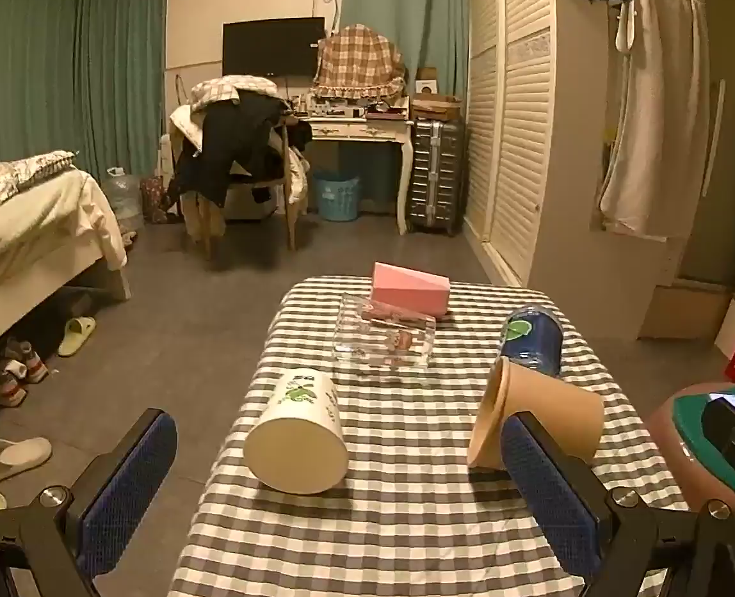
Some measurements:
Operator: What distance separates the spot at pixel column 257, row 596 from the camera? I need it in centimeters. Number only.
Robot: 18.2
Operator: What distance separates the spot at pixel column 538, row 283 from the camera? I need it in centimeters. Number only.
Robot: 134.4
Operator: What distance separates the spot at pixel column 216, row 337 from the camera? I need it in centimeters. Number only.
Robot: 134.0
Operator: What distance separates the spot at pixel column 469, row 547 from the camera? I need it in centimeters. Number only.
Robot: 22.3
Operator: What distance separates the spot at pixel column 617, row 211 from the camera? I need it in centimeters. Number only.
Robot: 117.0
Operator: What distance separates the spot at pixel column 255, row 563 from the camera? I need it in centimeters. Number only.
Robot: 20.3
